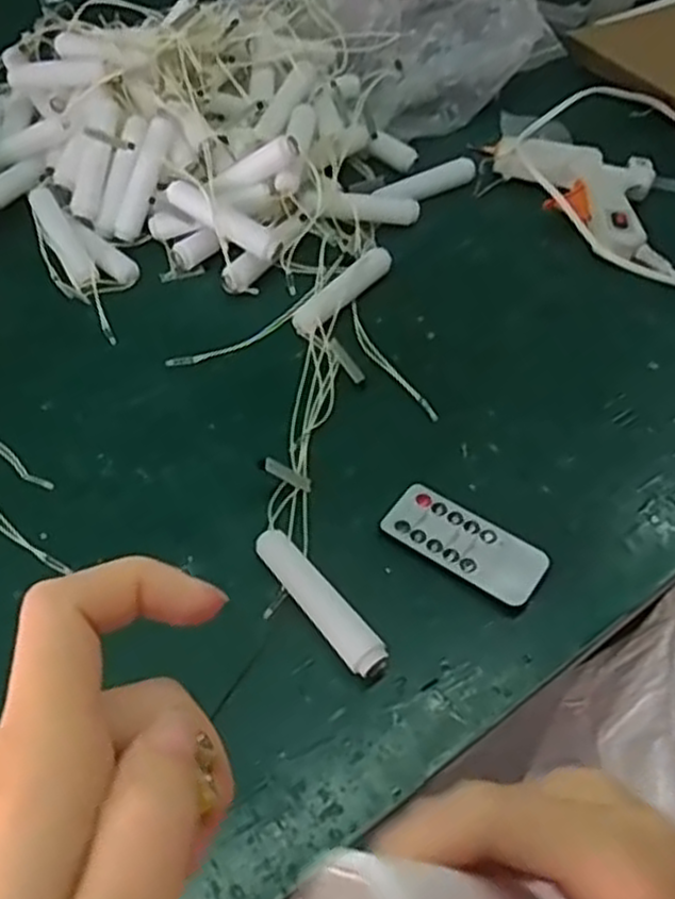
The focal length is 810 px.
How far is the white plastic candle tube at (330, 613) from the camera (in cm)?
40.0
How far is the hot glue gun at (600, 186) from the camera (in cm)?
60.7
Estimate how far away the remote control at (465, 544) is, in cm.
42.4
